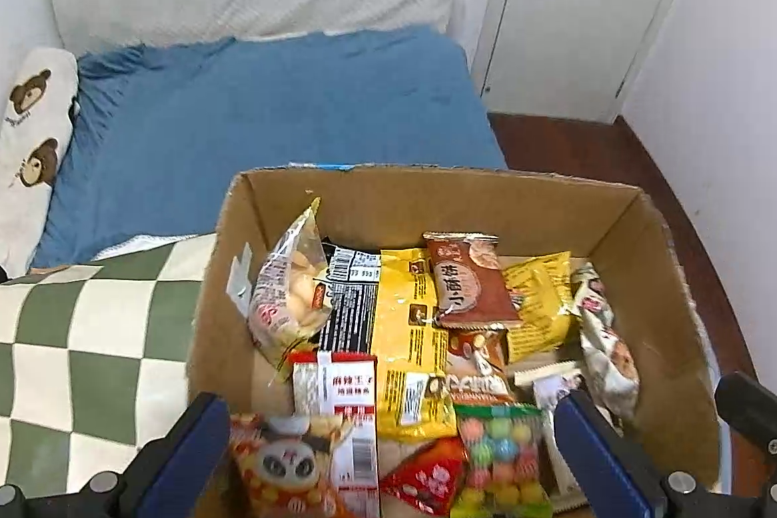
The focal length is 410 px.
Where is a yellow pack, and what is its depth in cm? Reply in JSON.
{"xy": [414, 409], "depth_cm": 27.4}
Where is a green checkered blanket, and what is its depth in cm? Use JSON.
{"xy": [62, 367], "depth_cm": 26.5}
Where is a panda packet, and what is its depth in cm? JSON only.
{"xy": [281, 458], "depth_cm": 21.5}
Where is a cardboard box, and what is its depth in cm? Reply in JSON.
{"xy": [374, 208], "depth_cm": 31.0}
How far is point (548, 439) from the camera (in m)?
0.268
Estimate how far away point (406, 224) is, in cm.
32.8
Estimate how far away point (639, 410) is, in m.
0.285
